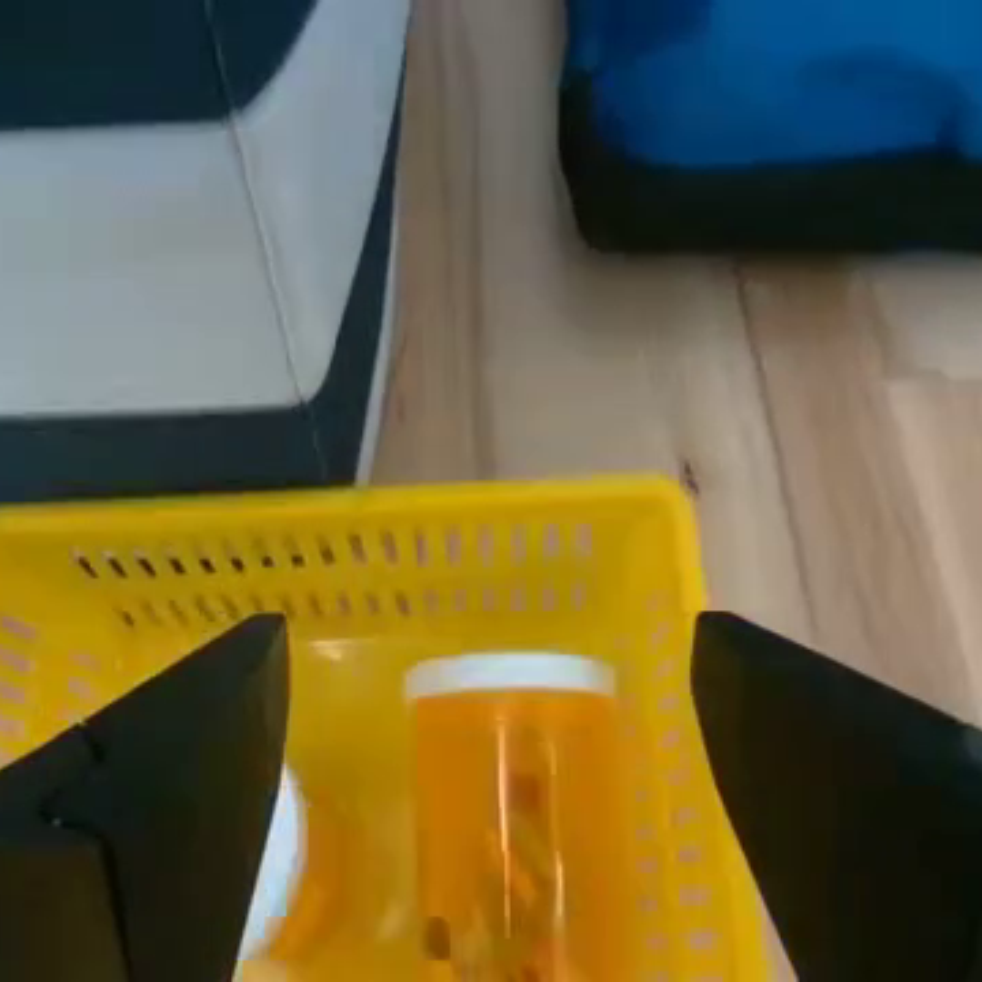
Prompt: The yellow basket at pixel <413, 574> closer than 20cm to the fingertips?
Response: Yes.

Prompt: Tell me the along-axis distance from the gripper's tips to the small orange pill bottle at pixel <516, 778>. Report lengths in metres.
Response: About 0.049m.

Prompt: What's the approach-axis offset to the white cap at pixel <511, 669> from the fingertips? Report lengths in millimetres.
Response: About 60mm.

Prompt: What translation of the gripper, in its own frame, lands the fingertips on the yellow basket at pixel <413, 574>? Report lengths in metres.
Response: Left 0.013m, down 0.032m and forward 0.092m.

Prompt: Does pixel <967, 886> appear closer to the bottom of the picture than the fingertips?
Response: Yes.

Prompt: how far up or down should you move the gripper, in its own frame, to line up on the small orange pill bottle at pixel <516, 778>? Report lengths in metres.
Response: Down 0.056m.

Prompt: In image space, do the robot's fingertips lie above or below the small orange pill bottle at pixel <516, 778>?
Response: Above.

